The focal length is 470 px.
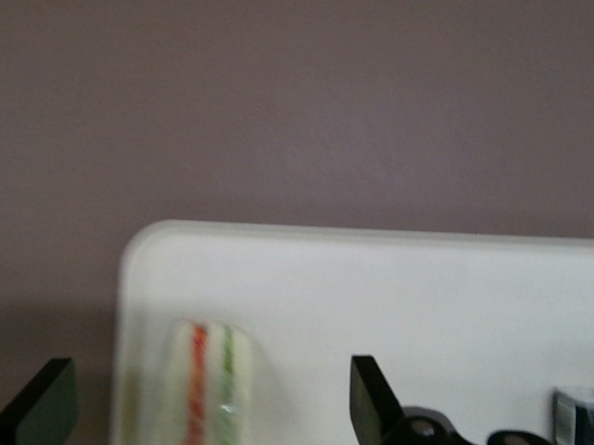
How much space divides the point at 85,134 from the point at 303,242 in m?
0.166

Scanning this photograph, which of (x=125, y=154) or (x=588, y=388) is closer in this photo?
(x=125, y=154)

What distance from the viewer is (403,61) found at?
335mm

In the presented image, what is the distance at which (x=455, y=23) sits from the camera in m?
0.340

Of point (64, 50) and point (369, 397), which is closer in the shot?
point (369, 397)

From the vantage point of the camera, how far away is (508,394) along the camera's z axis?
33.5 centimetres

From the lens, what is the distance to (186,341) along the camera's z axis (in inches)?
12.17

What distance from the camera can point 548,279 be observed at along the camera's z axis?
0.340m

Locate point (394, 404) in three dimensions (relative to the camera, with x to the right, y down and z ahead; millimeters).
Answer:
(24, 45, 119)

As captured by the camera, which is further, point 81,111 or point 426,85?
point 426,85

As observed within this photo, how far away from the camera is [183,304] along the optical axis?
0.312 m

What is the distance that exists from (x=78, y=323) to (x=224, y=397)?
0.109 metres

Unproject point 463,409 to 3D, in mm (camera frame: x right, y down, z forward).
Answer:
(114, 128, 332)

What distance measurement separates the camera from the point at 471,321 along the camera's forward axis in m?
0.333

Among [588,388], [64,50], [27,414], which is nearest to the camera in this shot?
[27,414]

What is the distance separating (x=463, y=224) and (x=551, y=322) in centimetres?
9.2

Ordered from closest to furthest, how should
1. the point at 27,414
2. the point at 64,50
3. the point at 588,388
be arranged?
1. the point at 27,414
2. the point at 64,50
3. the point at 588,388

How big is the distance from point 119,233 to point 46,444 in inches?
8.00

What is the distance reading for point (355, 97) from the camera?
331mm

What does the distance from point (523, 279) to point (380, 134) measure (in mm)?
143

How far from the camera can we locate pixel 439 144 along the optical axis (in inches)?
13.23

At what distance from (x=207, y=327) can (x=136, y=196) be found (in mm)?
100

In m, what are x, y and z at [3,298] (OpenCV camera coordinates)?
(-0.195, 0.050, 0.303)
